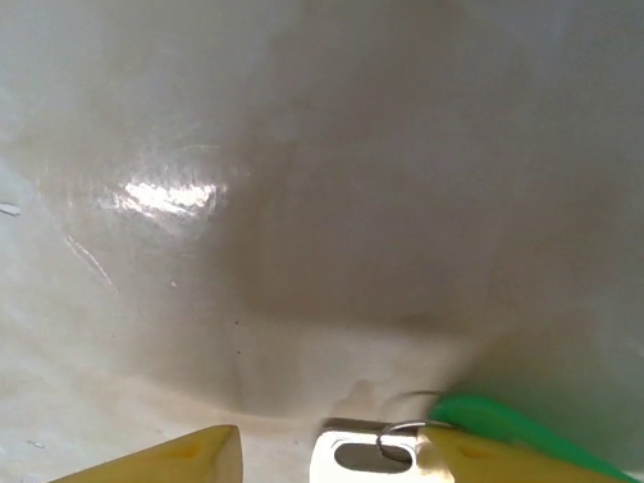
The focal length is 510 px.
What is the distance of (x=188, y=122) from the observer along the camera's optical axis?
6.7 cm

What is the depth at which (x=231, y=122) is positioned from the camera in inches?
2.60

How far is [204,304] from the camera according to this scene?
85 mm

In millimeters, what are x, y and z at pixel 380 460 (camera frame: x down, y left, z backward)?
(43, -11, -96)

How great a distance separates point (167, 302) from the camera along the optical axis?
0.086 meters

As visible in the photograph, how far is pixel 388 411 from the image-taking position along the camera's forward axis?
9.1cm

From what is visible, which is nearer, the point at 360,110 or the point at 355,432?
the point at 360,110

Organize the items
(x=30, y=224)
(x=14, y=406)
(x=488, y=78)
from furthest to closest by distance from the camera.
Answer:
1. (x=14, y=406)
2. (x=30, y=224)
3. (x=488, y=78)

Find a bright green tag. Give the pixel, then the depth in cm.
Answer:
[533, 440], 8.2 cm

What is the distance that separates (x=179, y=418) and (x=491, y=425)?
0.204 feet

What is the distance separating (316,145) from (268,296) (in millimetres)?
28

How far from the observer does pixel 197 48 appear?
62 millimetres

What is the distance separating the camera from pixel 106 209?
78mm

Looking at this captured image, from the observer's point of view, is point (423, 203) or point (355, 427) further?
point (355, 427)

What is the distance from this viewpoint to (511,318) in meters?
0.074

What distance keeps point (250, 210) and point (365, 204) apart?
1.7 centimetres

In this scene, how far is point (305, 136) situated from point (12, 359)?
8.3 centimetres

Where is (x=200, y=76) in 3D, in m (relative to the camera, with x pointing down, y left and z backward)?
(-0.021, 0.015, -0.063)
